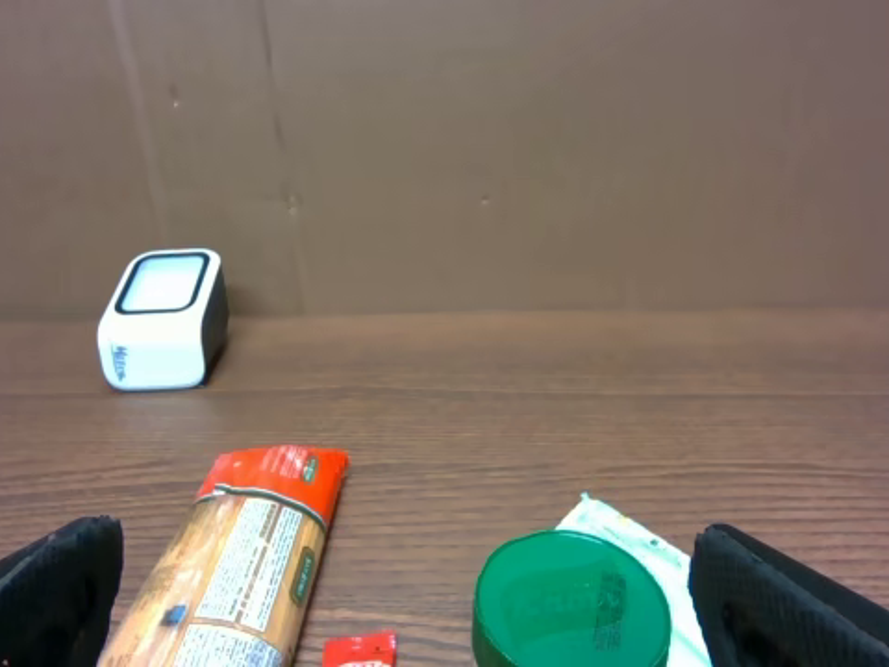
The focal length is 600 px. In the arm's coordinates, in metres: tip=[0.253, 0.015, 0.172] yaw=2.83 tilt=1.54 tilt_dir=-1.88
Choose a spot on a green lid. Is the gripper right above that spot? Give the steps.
Green lid: pixel (569, 601)
Spot straight below the gripper: below the image
Gap right in the image: about 0.048 m
Gap up in the image: about 0.069 m
Image right, in the arm's axes = (cos(yaw), sin(yaw)) = (cos(2.83), sin(2.83)) = (-0.952, 0.307)
Image up, in the arm's axes = (-sin(yaw), cos(yaw)) = (-0.307, -0.952)
Move = gap right * image right + gap up * image up = 0.048 * (-0.952, 0.307) + 0.069 * (-0.307, -0.952) = (-0.067, -0.051) m
New position = tip + move = (0.253, 0.015) + (-0.067, -0.051) = (0.186, -0.036) m
Length of the move = sqrt((-0.067)^2 + (-0.051)^2) = 0.084 m
Lined up (within 0.02 m)? 0.084 >= 0.02, so no
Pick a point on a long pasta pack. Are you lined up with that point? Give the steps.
Long pasta pack: pixel (215, 617)
Spot straight below the gripper: below the image
Gap right in the image: about -0.092 m
Gap up in the image: about 0.108 m
Image right, in the arm's axes = (cos(yaw), sin(yaw)) = (cos(2.83), sin(2.83)) = (-0.952, 0.307)
Image up, in the arm's axes = (-sin(yaw), cos(yaw)) = (-0.307, -0.952)
Move = gap right * image right + gap up * image up = -0.092 * (-0.952, 0.307) + 0.108 * (-0.307, -0.952) = (0.054, -0.131) m
New position = tip + move = (0.253, 0.015) + (0.054, -0.131) = (0.307, -0.116) m
Length of the move = sqrt(0.054^2 + (-0.131)^2) = 0.142 m
Lined up (within 0.02 m)? 0.142 >= 0.02, so no
